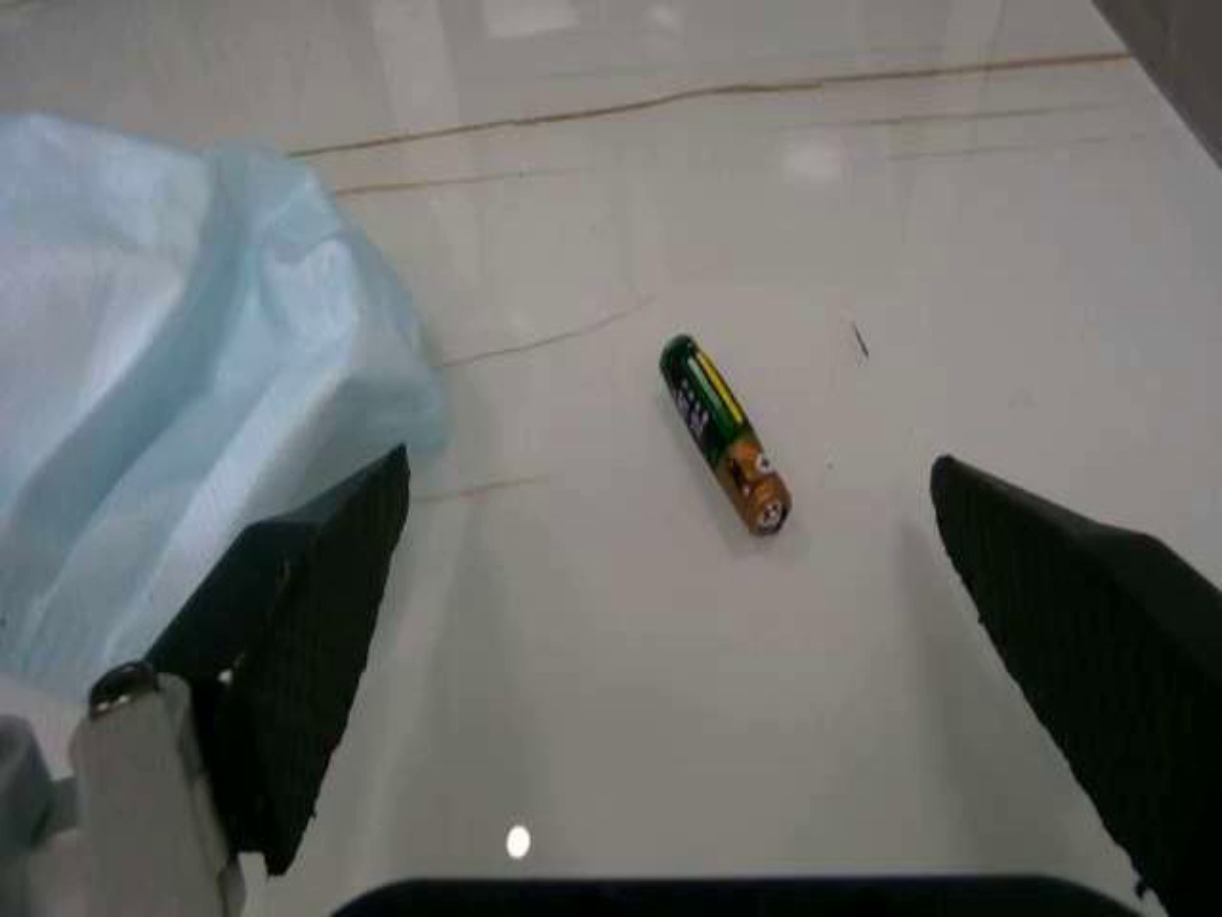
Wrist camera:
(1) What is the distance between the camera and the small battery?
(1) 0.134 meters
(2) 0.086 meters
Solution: 1
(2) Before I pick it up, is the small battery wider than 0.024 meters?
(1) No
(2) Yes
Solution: 1
